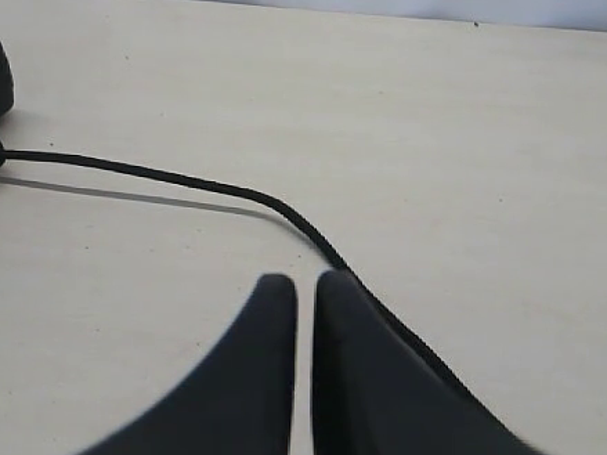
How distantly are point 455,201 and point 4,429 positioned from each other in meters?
0.296

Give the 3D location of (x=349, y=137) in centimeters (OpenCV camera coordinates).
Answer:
(3.4, -6.8, 50.9)

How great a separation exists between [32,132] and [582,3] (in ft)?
1.788

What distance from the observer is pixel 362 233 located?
0.424 m

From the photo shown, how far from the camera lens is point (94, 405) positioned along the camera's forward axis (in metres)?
0.318

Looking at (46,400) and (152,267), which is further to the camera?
(152,267)

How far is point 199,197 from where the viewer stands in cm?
43.9

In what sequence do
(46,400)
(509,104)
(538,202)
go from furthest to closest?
(509,104)
(538,202)
(46,400)

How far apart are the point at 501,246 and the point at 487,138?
0.416 ft

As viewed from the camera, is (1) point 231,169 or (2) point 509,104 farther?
(2) point 509,104

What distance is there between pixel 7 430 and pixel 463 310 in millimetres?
233

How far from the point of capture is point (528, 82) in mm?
604

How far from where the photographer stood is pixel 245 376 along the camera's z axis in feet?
0.273

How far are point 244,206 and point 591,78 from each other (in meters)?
0.372

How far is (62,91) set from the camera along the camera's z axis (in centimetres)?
53.0

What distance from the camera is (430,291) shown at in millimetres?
390

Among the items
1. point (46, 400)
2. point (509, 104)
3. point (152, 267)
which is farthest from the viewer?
point (509, 104)

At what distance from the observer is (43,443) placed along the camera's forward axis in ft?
0.993

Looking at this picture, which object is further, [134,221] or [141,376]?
[134,221]

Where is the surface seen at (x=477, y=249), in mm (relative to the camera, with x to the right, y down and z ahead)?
(106, 13, 421)

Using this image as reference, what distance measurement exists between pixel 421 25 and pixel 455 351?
430 millimetres

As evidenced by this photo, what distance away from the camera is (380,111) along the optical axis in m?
0.544

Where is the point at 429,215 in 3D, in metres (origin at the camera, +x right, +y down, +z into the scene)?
(0.081, -0.008, 0.444)
